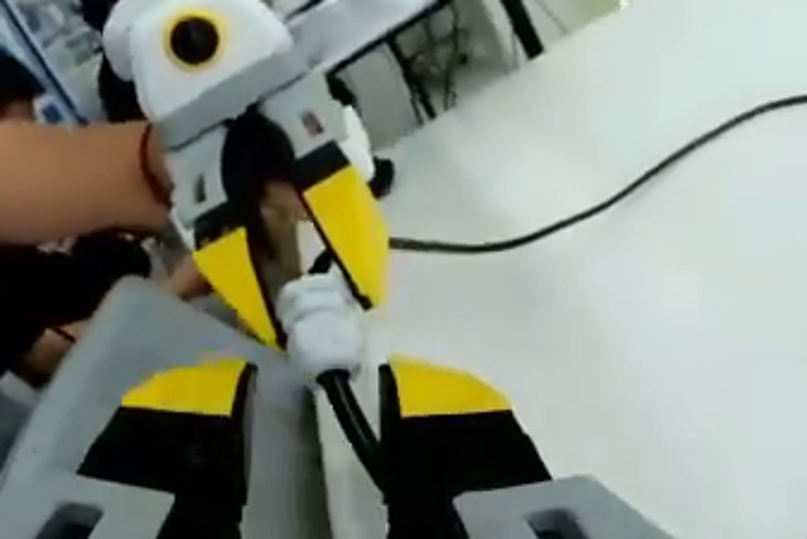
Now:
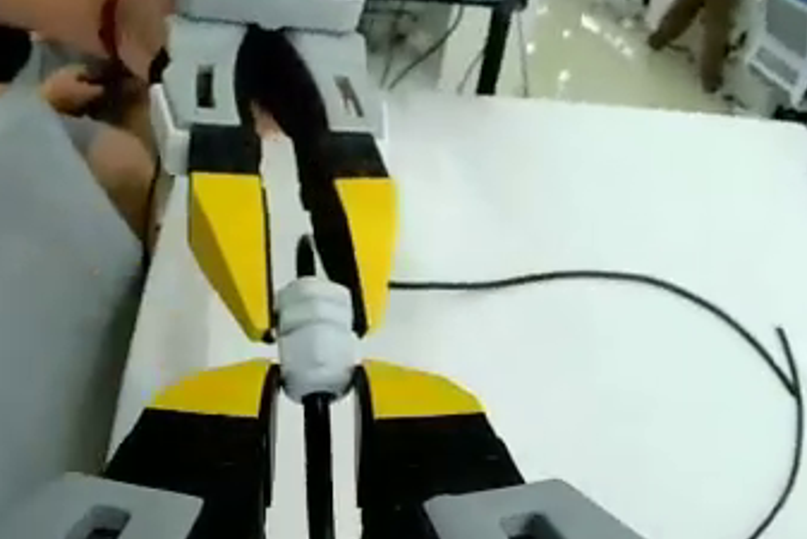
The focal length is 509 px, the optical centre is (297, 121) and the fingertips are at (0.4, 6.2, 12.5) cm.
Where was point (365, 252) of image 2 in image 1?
[339, 236]
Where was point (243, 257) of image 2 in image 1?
[242, 295]
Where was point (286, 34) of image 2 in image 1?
[256, 110]
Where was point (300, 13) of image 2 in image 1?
[249, 88]
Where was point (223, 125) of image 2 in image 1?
[215, 207]
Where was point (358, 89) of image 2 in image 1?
[319, 114]
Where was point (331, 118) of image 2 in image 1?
[297, 149]
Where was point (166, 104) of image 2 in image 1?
[178, 218]
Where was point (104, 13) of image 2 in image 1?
[147, 181]
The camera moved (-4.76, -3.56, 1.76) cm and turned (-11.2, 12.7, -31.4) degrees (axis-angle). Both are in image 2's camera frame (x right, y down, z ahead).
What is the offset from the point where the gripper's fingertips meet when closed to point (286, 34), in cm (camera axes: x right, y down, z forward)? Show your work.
In image 1: (256, 110)
Lens distortion: small
With the camera's turn undone = (256, 110) rotated by (11.2, -12.7, 31.4) degrees = (182, -42)
Parallax in x = 182 - 286 = -104 px
Pixels from centre = 182 - 297 = -115 px
Depth = (focal length * move right - pixels from centre * move ahead) / parallax = (509 * (-4.76) - (-115) * 1.76) / (-104) = (-2422.84 - (-202.4)) / (-104) = -2220.44 / (-104) = 21.4 cm
Right of the camera = (x - centre x) * depth / focal length = (286 - 297) * 21.4 / 509 = -0.5 cm
Down from the camera = (y - centre y) * depth / focal length = (34 - 121) * 21.4 / 509 = -3.7 cm
Offset = (right, down, depth) - fingertips = (-0.5, -3.7, 21.4) - (0.4, 6.2, 12.5) = (-0.9, -9.9, 8.9) cm
Would closing now pinch that exact spot? no
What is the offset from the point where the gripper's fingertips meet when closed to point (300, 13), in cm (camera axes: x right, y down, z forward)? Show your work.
In image 1: (249, 88)
Lens distortion: small
With the camera's turn undone = (249, 88) rotated by (11.2, -12.7, 31.4) degrees = (187, -67)
Parallax in x = 187 - 300 = -113 px
Pixels from centre = 187 - 297 = -110 px
Depth = (focal length * move right - pixels from centre * move ahead) / parallax = (509 * (-4.76) - (-110) * 1.76) / (-113) = (-2422.84 - (-193.6)) / (-113) = -2229.24 / (-113) = 19.7 cm
Right of the camera = (x - centre x) * depth / focal length = (300 - 297) * 19.7 / 509 = 0.1 cm
Down from the camera = (y - centre y) * depth / focal length = (13 - 121) * 19.7 / 509 = -4.2 cm
Offset = (right, down, depth) - fingertips = (0.1, -4.2, 19.7) - (0.4, 6.2, 12.5) = (-0.3, -10.4, 7.2) cm
Would closing now pinch that exact spot? no
